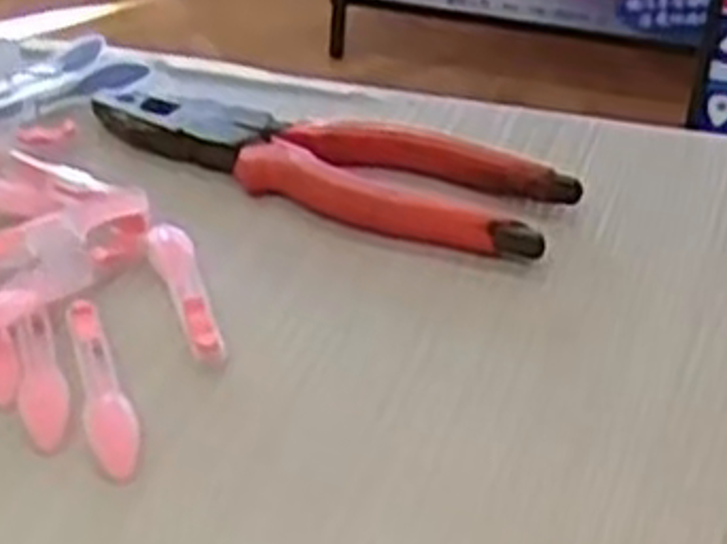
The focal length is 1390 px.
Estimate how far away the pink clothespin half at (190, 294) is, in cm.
44.2
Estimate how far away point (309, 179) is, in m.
0.48
